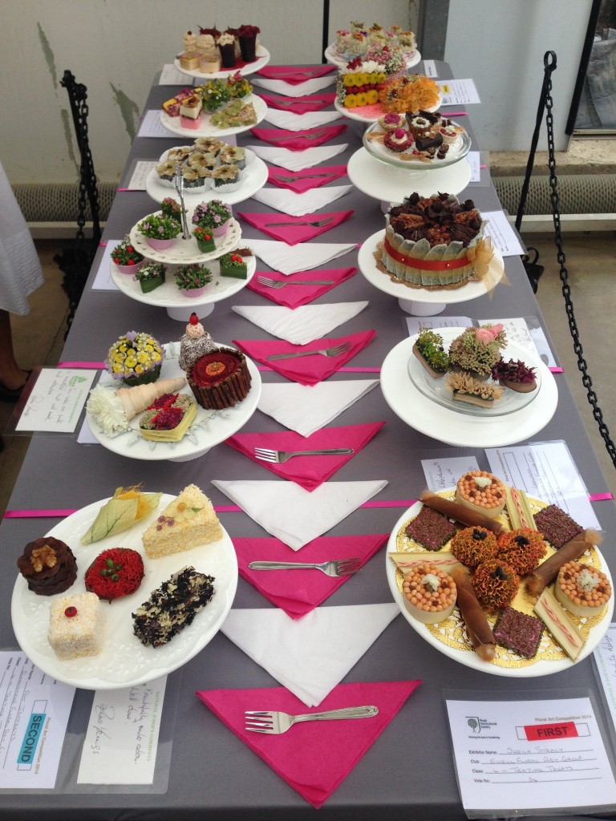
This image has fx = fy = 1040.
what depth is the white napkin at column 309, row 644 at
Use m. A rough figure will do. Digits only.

1.5

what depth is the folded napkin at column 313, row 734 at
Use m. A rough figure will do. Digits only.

1.4

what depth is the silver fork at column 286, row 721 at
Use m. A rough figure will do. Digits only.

1.4

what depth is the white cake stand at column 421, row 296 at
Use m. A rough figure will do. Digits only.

2.0

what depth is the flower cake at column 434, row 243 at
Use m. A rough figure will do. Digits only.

2.0

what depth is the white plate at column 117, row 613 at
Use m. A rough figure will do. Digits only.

1.5

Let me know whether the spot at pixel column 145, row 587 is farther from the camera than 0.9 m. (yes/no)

yes

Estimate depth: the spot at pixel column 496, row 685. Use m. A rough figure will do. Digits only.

1.5

